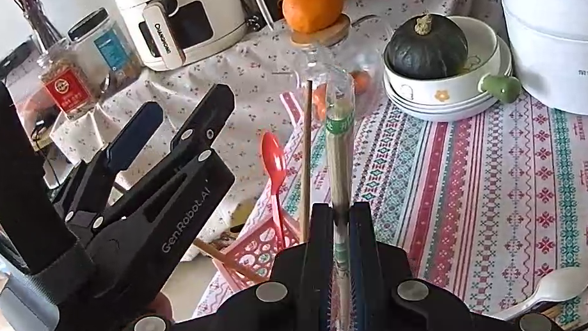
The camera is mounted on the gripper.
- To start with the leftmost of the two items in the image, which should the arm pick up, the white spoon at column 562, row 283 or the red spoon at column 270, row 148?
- The red spoon.
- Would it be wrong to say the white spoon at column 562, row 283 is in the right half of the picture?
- No.
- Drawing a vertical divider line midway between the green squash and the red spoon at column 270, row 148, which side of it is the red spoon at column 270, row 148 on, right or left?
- Left.
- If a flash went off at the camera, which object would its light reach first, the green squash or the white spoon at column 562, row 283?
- The white spoon.
